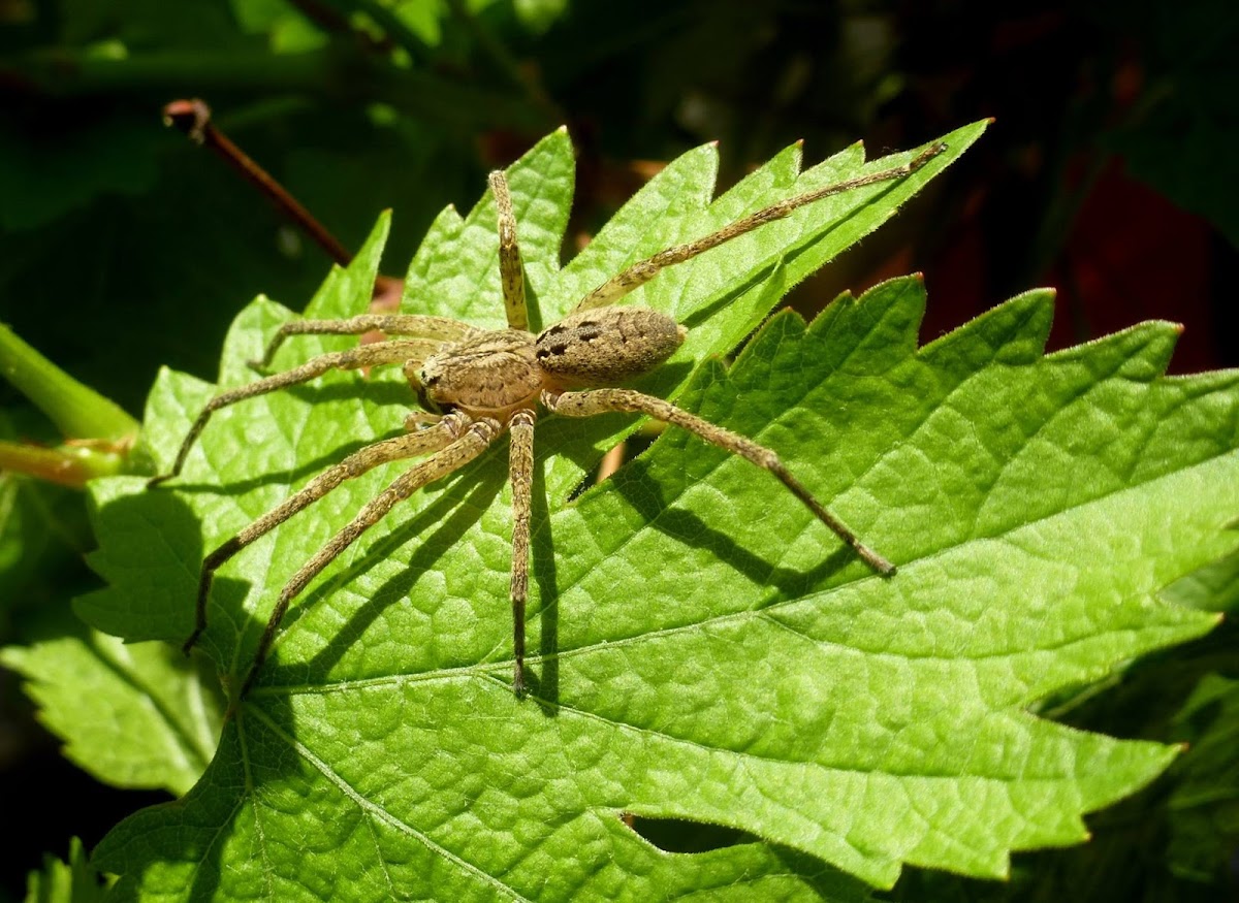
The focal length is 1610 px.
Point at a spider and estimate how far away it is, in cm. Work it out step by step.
Location: (501, 397)
Endpoints: (148, 484), (941, 150)
Size in pixels = √((941 − 148)² + (484 − 150)²) = 860 px
Physical size ≈ 4.9 cm
Depth = focal length × physical size / size in pixels = 1610 × 4.9 / 860 = 9.2 cm
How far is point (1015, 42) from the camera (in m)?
0.113
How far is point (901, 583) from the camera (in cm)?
7.4
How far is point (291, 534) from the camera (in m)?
0.088
